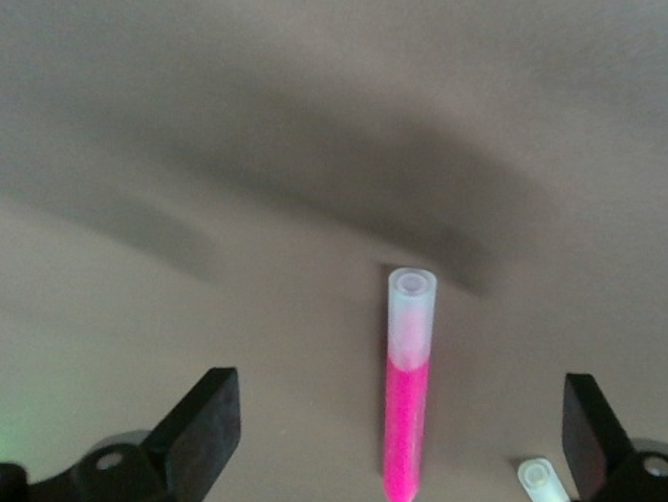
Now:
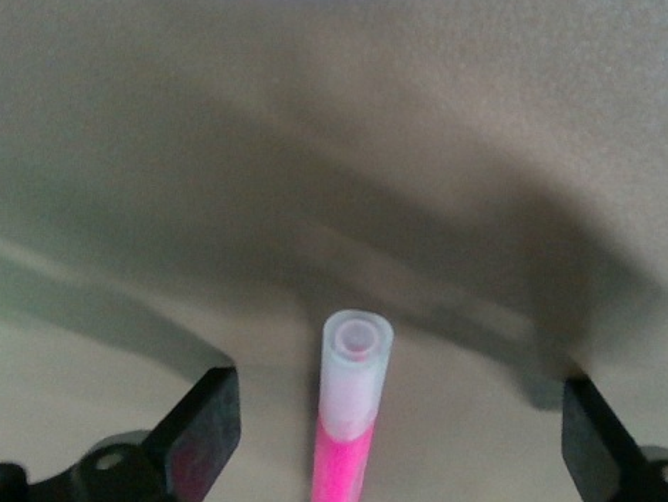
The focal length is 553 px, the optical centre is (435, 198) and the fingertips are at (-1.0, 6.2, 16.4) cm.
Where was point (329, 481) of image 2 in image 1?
[397, 411]
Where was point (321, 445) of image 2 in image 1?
[390, 375]
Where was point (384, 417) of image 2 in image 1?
[437, 350]
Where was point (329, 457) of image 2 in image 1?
[396, 384]
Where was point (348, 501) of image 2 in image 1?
[414, 436]
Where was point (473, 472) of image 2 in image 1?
[515, 415]
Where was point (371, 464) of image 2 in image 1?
[428, 404]
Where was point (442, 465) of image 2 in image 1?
[485, 405]
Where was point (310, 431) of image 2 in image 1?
[381, 354]
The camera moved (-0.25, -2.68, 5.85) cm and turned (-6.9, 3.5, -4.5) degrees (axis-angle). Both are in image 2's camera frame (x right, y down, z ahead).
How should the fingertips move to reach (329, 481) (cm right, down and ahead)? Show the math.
Match in image 1: (397, 411)
Lens distortion: small
Without the rotation = (397, 411) rotated by (6.9, -3.5, 4.5) degrees = (351, 334)
Disparity in y = 334 − 481 = -147 px
Pixels from centre = 334 − 198 = 136 px
Depth = (focal length × move down − pixels from centre × move ahead) / disparity = (553 × (-2.68) − 136 × 5.85) / (-147) = (-1482.04 − 795.6) / (-147) = -2277.64 / (-147) = 15.5 cm
Right of the camera = (x − centre x) × depth / focal length = (329 − 435) × 15.5 / 553 = -3.0 cm
Down from the camera = (y − centre y) × depth / focal length = (481 − 198) × 15.5 / 553 = 7.9 cm
From the fingertips = (right, down, depth) − fingertips = (-3.0, 7.9, 15.5) − (-1.0, 6.2, 16.4) = (-2.0, 1.7, -0.9) cm
Would the fingertips close on that exact spot? maybe
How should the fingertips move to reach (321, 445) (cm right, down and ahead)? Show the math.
Match in image 1: (390, 375)
Lens distortion: small
Without the rotation = (390, 375) rotated by (6.9, -3.5, 4.5) degrees = (347, 300)
Disparity in y = 300 − 445 = -145 px
Pixels from centre = 300 − 198 = 102 px
Depth = (focal length × move down − pixels from centre × move ahead) / disparity = (553 × (-2.68) − 102 × 5.85) / (-145) = (-1482.04 − 596.7) / (-145) = -2078.74 / (-145) = 14.3 cm
Right of the camera = (x − centre x) × depth / focal length = (321 − 435) × 14.3 / 553 = -2.9 cm
Down from the camera = (y − centre y) × depth / focal length = (445 − 198) × 14.3 / 553 = 6.4 cm
From the fingertips = (right, down, depth) − fingertips = (-2.9, 6.4, 14.3) − (-1.0, 6.2, 16.4) = (-1.9, 0.2, -2.1) cm
Would the fingertips close on that exact spot? yes
